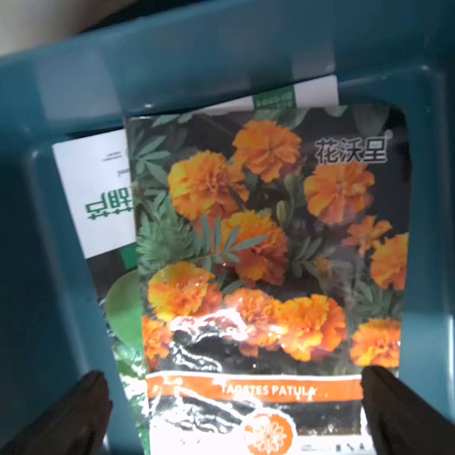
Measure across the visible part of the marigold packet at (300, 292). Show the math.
True size ≈ 11.0 cm
Endpoints: (143, 296), (403, 290)
Apparent size = √((403 − 143)² + (296 − 290)²) = 260 px
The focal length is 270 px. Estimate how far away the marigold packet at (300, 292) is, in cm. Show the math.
Depth = focal length × true size ÷ apparent size = 270 × 11.0 ÷ 260 = 11.4 cm
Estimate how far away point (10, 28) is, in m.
0.114
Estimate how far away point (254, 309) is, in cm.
11.5
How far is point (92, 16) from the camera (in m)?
0.111
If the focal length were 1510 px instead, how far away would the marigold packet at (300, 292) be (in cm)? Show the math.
Depth = focal length × true size ÷ apparent size = 1510 × 11.0 ÷ 260 = 63.9 cm
